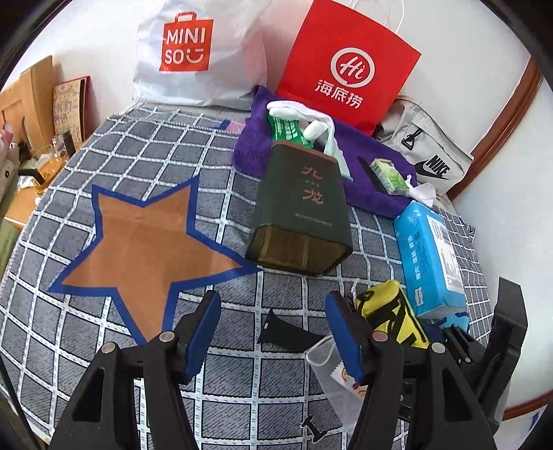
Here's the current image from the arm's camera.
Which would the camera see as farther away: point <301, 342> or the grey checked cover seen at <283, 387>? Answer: That would be point <301, 342>.
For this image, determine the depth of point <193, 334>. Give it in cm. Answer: Approximately 7.5 centimeters.
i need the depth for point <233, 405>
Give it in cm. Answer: It's about 12.2 centimeters away.
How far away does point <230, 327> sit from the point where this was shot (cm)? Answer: Roughly 15.5 centimeters from the viewpoint.
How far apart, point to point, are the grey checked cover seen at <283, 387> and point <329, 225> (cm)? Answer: Around 13.5 centimeters, point to point.
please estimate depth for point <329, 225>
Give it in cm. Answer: The depth is 16.0 centimeters.
